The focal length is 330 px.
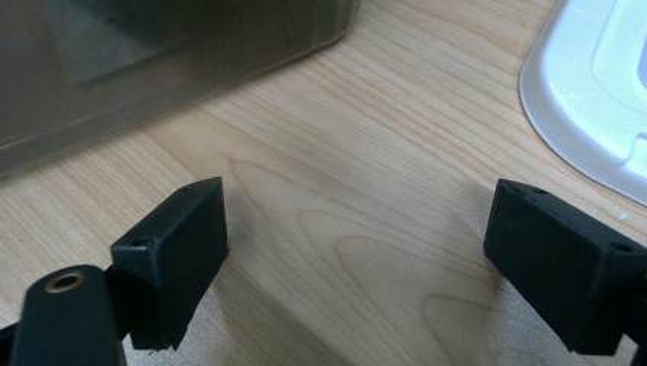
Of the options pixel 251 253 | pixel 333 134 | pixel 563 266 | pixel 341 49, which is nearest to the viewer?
pixel 563 266

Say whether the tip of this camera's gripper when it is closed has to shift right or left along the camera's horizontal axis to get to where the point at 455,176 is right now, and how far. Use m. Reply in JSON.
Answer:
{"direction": "right", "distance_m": 0.036}

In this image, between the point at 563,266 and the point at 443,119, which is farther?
the point at 443,119

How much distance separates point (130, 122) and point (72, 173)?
0.084 ft

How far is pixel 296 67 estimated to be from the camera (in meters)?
0.136

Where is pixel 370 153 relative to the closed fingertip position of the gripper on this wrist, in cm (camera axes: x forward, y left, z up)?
(0.4, -0.8, 1.7)

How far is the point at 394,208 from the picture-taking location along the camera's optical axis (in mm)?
107

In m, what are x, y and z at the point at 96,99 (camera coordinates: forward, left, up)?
(0.102, 0.070, 0.026)

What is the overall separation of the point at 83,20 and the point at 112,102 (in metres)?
0.029

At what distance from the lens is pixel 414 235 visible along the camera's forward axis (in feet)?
0.335

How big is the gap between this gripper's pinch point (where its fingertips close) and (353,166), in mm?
12

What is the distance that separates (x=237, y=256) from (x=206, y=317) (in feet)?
0.060

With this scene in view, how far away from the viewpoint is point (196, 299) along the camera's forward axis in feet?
0.236

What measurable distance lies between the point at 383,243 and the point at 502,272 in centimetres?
3.4

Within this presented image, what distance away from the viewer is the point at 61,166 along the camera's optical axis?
11.4cm

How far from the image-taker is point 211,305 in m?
0.093

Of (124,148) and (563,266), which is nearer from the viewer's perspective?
(563,266)

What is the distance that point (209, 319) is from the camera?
9.1cm

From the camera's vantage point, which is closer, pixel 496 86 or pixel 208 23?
pixel 208 23

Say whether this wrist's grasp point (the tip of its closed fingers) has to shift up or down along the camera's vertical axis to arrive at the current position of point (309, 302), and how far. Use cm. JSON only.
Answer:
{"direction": "down", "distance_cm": 2.7}

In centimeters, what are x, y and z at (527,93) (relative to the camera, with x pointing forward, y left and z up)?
(12.6, -7.8, 3.4)

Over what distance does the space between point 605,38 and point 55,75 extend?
19.0cm

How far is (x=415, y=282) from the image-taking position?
96mm

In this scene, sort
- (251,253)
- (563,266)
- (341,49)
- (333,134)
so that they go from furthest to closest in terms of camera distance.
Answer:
(341,49) → (333,134) → (251,253) → (563,266)

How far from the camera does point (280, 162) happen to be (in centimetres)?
11.5

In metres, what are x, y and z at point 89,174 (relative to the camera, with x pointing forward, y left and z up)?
(0.113, 0.080, 0.003)

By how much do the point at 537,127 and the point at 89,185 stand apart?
159 mm
